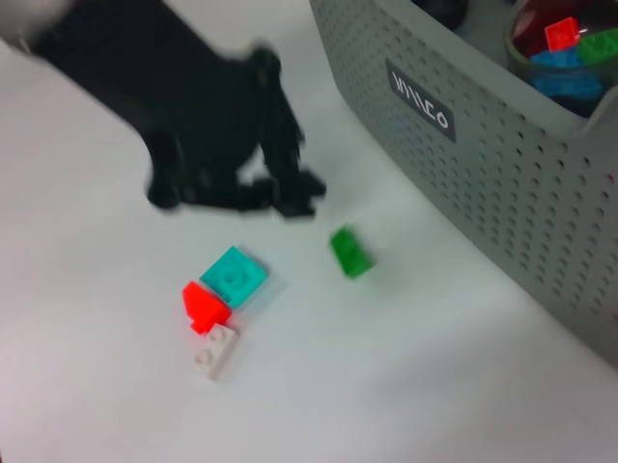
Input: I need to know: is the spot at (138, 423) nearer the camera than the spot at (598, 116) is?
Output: No
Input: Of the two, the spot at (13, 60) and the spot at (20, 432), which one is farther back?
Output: That's the spot at (13, 60).
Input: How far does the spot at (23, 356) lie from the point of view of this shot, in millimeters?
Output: Close to 404 mm.
